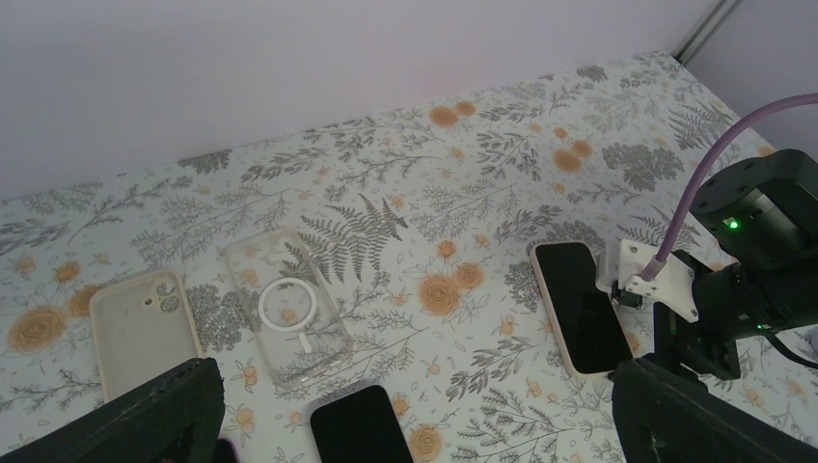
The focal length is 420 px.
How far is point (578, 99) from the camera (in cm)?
64.9
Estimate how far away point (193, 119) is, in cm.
44.1
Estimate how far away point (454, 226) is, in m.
0.49
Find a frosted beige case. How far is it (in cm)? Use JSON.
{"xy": [146, 338], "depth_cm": 37.0}
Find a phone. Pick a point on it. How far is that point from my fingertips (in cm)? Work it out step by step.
Where the fingertips would meet: at (418, 381), depth ≈ 9.5 cm
Phone: at (591, 342), depth ≈ 43.1 cm
Forward = object depth − fingertip depth = 43.1 − 9.5 = 33.6 cm
Right of the fingertips ≈ 18.6 cm
Down from the fingertips ≈ 8.2 cm
Straight-line distance = √(forward² + right² + down²) = √(33.6² + 18.6² + 8.2²) = 39.3 cm
